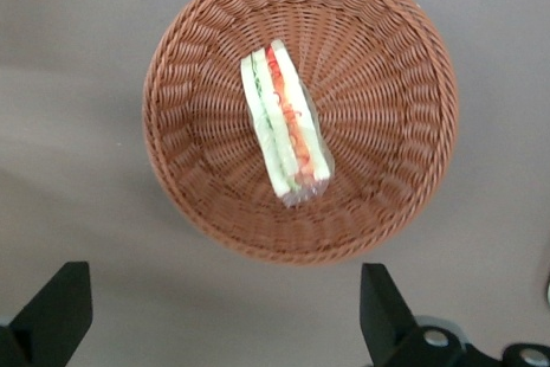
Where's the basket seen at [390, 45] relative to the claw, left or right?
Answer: right
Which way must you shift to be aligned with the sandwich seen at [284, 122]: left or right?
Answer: right
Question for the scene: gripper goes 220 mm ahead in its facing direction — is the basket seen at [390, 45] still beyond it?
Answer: Yes
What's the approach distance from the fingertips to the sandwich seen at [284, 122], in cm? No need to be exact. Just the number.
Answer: 23
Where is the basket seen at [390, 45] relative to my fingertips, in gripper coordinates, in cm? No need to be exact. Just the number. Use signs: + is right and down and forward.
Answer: 14, -8, 30
